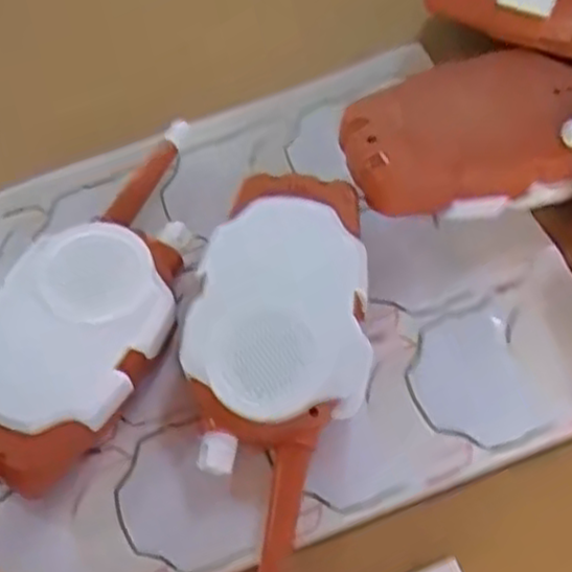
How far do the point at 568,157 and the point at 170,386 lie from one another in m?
0.181

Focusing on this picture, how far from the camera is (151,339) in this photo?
286mm

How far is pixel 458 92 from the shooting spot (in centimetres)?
32.2

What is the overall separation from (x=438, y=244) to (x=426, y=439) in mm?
85

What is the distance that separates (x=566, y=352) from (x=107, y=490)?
0.186 m

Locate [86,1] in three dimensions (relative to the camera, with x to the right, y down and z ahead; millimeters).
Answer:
(-116, -165, 456)

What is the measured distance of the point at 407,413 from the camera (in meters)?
0.296

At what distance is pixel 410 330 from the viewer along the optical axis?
313 mm

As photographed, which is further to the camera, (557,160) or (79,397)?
(557,160)

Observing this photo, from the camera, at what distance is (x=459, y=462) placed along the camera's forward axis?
28.7 centimetres

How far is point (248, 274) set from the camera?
28.8cm

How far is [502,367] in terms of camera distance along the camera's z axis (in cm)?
30.7

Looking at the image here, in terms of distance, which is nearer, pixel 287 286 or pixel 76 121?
pixel 287 286

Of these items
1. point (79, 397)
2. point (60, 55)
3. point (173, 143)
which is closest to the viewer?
point (79, 397)

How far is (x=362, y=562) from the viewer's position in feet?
0.890

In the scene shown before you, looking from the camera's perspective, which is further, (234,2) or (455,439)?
(234,2)

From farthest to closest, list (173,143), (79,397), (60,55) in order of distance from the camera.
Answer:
(60,55), (173,143), (79,397)

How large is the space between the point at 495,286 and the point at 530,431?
0.063m

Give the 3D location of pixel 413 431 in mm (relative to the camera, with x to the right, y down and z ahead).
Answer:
(48, 55, 292)

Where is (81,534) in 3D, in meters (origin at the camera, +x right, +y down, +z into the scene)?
(-0.076, 0.093, 0.277)

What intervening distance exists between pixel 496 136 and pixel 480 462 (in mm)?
130

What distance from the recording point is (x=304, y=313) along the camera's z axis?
0.918 ft

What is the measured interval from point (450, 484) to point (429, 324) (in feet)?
0.214
